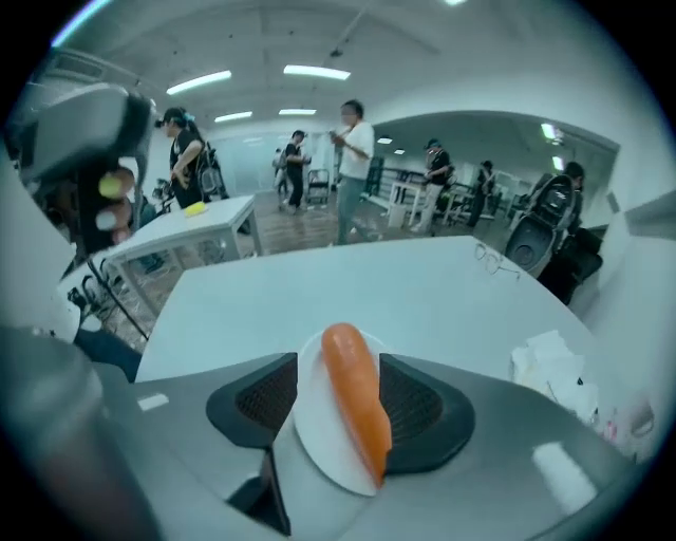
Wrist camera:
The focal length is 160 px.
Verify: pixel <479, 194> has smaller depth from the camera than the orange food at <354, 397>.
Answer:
No
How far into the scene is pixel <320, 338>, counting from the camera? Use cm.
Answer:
20.6 cm from the camera.
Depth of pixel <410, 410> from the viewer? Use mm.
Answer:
Estimated at 67 mm.
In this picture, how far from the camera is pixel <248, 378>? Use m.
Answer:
0.064 m.
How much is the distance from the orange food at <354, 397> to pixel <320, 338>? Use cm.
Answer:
I get 9.3 cm.
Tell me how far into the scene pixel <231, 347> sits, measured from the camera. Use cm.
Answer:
18.5 cm or so.
